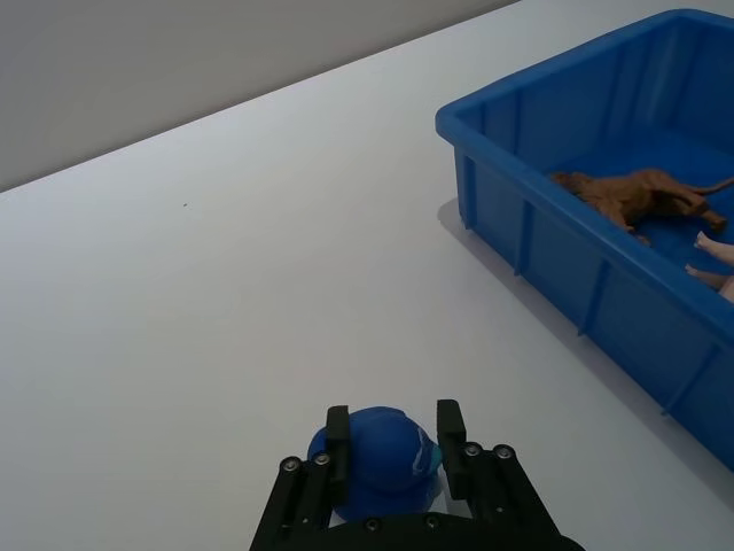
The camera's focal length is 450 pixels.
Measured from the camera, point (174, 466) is 7.5 in away.
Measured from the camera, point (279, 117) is 15.0 in away.
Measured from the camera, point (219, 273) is 10.4 in away.
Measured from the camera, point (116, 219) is 12.2 in away.
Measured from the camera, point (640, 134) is 11.6 in away.
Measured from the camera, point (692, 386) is 6.3 in away.
